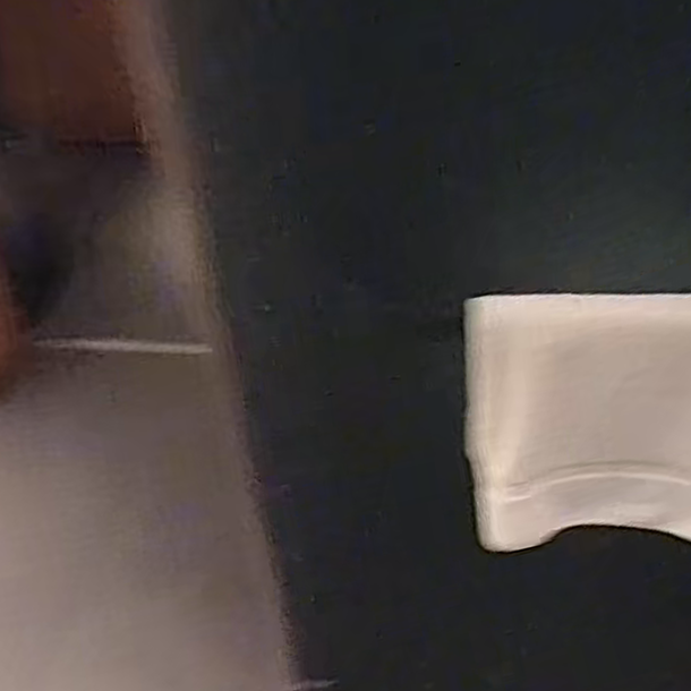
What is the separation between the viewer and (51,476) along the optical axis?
76.66 inches

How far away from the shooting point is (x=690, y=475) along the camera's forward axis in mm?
790

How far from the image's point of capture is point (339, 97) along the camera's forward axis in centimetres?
91.6

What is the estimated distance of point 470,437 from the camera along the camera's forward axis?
32.06 inches

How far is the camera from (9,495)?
1.915 m

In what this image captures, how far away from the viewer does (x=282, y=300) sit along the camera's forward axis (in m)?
1.035

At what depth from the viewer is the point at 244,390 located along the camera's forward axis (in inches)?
43.01

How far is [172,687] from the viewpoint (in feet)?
6.281

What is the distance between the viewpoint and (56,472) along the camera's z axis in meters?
1.950
